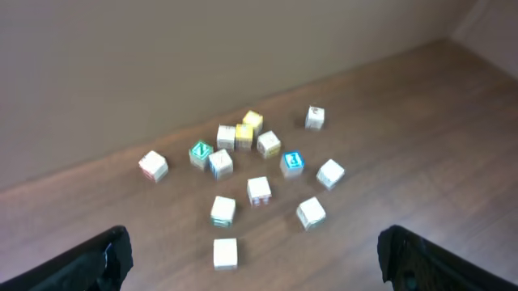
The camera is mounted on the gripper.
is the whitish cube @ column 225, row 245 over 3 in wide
no
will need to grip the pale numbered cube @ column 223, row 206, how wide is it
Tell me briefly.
About 1.3 in across.
